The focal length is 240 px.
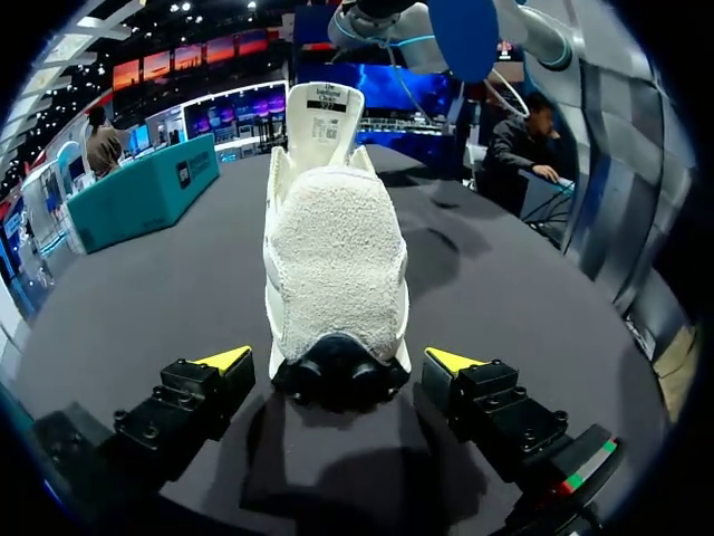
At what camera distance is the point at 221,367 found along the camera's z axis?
7.1cm

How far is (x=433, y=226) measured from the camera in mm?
307

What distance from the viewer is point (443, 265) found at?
23.6cm

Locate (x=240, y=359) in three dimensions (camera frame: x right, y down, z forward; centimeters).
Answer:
(-4.6, 3.8, 8.7)

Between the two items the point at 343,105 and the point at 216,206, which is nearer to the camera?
the point at 343,105

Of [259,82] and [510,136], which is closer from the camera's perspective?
[510,136]

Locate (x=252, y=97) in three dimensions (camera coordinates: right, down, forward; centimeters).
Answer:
(-190.0, -332.6, 346.4)

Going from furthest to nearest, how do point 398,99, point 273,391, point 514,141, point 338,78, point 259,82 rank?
1. point 259,82
2. point 398,99
3. point 338,78
4. point 514,141
5. point 273,391

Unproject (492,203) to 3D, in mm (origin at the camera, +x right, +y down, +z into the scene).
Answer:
(280, -125, 390)

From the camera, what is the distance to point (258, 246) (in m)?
0.27

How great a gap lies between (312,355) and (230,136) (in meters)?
5.19

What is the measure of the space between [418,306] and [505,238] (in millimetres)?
204

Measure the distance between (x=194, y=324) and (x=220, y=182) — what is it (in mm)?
502

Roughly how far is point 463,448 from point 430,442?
0.02 metres

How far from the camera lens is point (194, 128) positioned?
3485mm

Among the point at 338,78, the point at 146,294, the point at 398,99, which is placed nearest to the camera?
the point at 146,294

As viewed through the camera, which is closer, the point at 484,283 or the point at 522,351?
the point at 522,351

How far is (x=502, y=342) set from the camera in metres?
0.15

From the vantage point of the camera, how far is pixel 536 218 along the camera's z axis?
889mm

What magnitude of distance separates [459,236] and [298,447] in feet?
0.95

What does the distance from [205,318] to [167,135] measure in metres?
5.71

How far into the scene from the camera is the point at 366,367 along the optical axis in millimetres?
86

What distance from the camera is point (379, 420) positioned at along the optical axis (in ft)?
0.39
